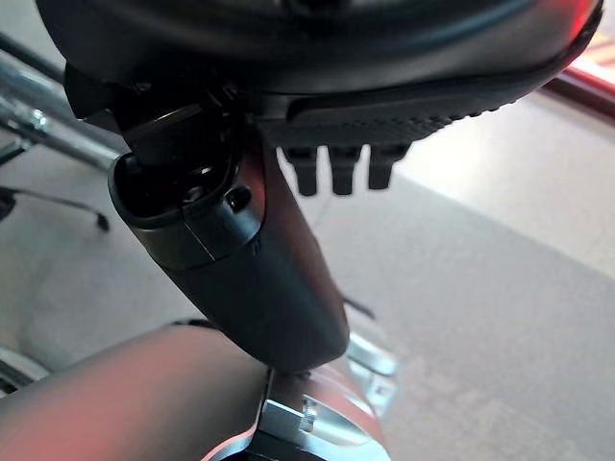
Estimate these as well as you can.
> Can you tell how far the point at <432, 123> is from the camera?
Close to 6.5 cm.
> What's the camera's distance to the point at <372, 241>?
It's 65.7 cm away.
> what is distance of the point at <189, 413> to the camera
12.3 cm.
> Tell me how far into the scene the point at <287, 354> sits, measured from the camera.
9.9 cm from the camera.
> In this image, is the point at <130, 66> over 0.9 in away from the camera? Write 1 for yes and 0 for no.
1
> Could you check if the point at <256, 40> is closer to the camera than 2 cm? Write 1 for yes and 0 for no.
0
